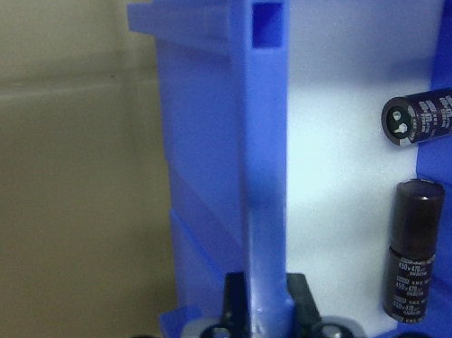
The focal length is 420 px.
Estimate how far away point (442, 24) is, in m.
0.235
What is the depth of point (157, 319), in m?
0.337
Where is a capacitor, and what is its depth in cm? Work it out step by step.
Location: (415, 248)
Opposite edges: (399, 321), (421, 179)
Size in pixels = √((421 − 399)² + (321 − 179)²) = 144 px
True size ≈ 9.4 cm
Depth = focal length × true size ÷ size in pixels = 420 × 9.4 ÷ 144 = 27.4 cm
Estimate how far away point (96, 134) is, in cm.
29.6
